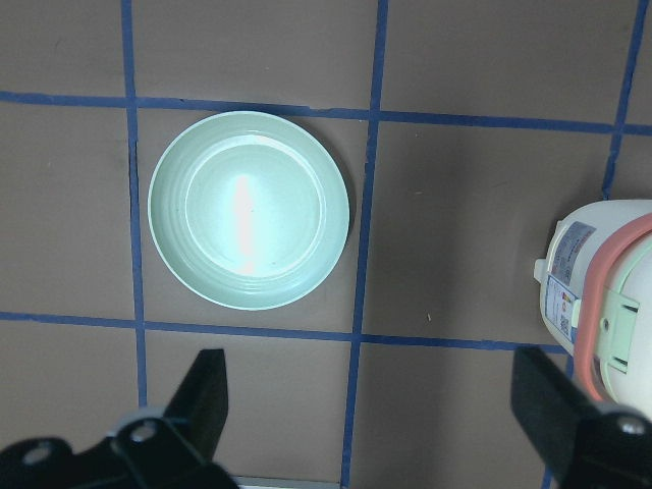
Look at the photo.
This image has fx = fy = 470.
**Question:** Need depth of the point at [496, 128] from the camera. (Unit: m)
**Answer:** 0.466 m

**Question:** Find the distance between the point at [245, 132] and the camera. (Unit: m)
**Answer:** 0.466 m

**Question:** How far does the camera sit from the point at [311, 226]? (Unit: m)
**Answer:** 0.484 m

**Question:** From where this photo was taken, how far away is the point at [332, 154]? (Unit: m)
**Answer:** 0.472 m

